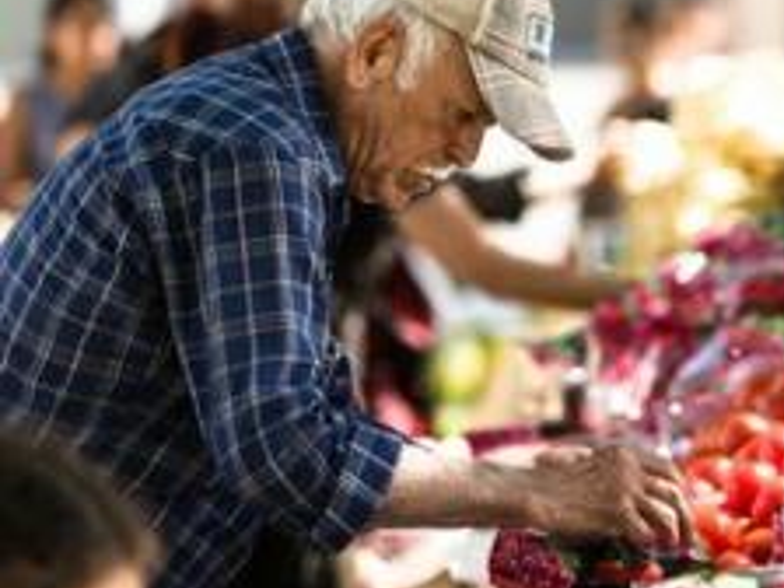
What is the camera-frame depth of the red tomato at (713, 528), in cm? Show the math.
Edge pixels: (716, 505), (716, 560)
Real size across the line of sight ≈ 7.1 cm
Apparent size = 560 − 505 = 55 px
Focal length ≈ 6280 px
Distance from the camera = focal length × real size / apparent size = 6280 × 7.1 / 55 = 810.7 cm
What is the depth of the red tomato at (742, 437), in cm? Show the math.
Edge pixels: (720, 432), (768, 432)
Real size across the line of sight ≈ 6.7 cm
Apparent size = 768 − 720 = 48 px
Distance from the camera = focal length × real size / apparent size = 6280 × 6.7 / 48 = 876.6 cm
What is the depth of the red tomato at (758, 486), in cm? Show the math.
Edge pixels: (726, 494), (783, 495)
Real size across the line of sight ≈ 7.5 cm
Apparent size = √((783 − 726)² + (495 − 494)²) = 57 px
Distance from the camera = focal length × real size / apparent size = 6280 × 7.5 / 57 = 826.3 cm
